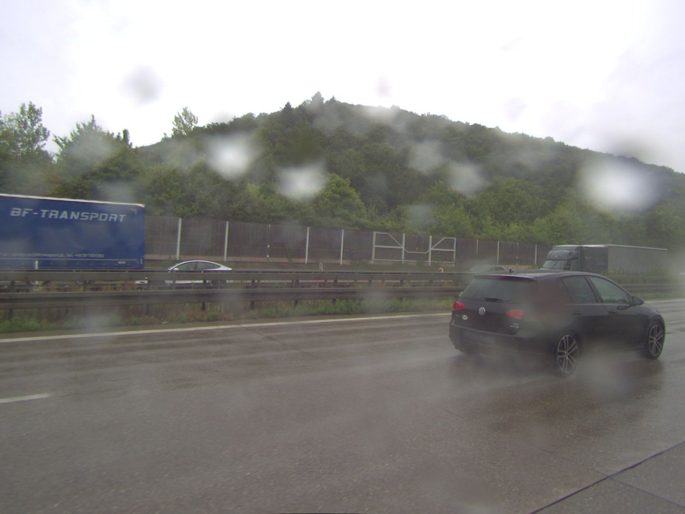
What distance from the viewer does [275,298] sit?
12.5m

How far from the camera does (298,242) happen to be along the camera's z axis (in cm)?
4006

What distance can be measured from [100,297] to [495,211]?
213ft

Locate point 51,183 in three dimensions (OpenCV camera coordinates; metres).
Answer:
(-21.61, -5.22, 30.19)

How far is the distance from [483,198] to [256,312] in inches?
2506

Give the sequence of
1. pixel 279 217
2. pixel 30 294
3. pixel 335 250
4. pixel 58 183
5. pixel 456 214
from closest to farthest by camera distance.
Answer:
pixel 30 294 < pixel 58 183 < pixel 279 217 < pixel 335 250 < pixel 456 214

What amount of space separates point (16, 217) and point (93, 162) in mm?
13992

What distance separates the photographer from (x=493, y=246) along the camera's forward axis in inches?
2186

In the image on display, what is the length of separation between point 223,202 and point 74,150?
11.9 meters

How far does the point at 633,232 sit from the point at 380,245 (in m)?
58.3

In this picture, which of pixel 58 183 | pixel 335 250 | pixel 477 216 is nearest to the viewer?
pixel 58 183

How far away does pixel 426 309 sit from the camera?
5598 millimetres

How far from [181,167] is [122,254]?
16.1 metres

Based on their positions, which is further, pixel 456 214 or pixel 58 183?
pixel 456 214

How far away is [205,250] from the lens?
35105mm

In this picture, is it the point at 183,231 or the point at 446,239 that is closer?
the point at 183,231

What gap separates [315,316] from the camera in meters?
10.5

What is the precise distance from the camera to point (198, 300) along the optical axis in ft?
36.3

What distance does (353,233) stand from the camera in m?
43.6

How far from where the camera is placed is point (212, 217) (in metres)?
35.4

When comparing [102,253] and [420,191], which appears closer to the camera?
[102,253]

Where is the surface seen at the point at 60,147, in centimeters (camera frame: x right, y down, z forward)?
(-2233, -835, 3223)

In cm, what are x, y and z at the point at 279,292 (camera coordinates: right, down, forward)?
(-174, 94, 1148)
